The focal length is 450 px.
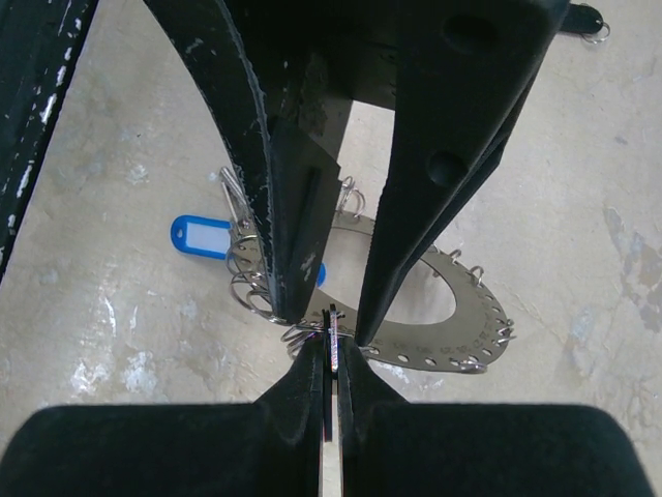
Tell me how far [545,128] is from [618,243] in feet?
0.315

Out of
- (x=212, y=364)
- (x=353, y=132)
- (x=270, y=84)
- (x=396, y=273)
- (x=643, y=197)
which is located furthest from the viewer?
(x=643, y=197)

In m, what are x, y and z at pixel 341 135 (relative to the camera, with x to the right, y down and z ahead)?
(0.003, -0.036, 0.145)

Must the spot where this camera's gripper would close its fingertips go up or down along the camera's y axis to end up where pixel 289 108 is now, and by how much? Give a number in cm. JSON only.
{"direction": "up", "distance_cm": 6.1}

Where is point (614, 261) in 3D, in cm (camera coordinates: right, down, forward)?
(19.9, 0.9, 31.0)

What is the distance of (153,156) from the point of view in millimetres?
274

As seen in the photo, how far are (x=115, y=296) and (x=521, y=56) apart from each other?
0.255m

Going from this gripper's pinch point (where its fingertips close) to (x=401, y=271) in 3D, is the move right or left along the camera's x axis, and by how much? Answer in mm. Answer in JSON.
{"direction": "right", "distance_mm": 20}

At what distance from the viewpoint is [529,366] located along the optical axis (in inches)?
11.42

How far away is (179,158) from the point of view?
0.277m

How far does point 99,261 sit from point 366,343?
188 mm

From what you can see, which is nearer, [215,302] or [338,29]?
[338,29]

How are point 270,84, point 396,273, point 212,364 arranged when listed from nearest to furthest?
point 270,84 < point 396,273 < point 212,364

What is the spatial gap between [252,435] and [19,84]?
313 millimetres

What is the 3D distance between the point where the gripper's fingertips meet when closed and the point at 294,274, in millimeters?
24

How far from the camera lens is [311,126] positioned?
4.78 inches

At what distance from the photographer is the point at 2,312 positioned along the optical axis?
25.0cm

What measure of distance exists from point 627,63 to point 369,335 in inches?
13.11

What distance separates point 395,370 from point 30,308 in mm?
215

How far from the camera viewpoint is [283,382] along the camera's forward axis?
3.91 inches

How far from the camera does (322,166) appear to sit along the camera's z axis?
0.136m

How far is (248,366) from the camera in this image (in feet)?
0.869

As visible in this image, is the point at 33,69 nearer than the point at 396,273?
No

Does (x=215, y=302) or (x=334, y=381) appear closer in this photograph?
(x=334, y=381)

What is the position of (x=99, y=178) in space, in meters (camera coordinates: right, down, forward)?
(-0.137, -0.041, 0.268)

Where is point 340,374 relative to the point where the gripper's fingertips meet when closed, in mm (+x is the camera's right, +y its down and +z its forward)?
(2, 1, -44)

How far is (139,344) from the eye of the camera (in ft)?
0.846
